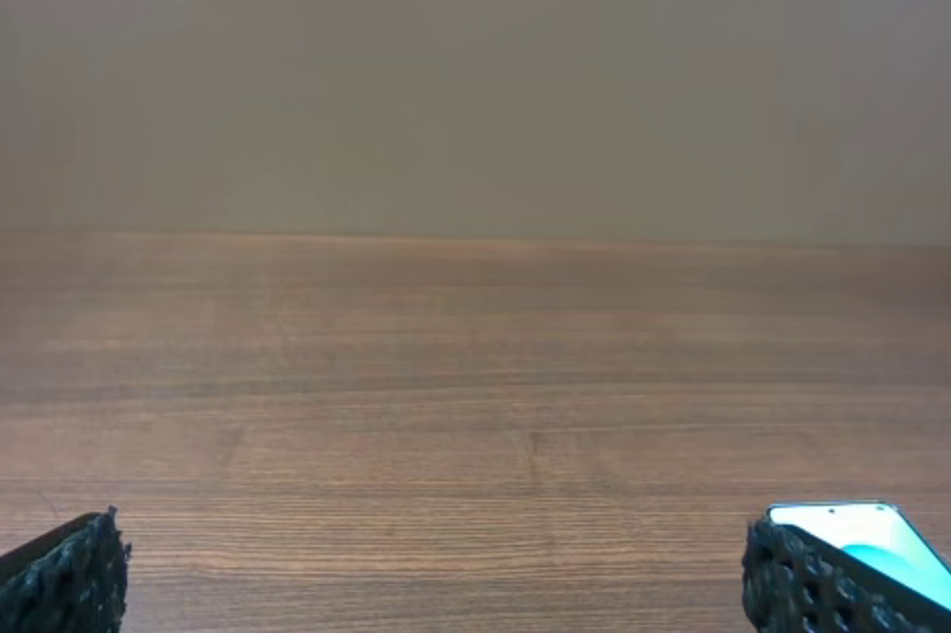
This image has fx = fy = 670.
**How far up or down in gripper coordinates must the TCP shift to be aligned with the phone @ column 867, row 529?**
15.9 centimetres down.

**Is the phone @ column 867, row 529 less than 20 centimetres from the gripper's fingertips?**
No.

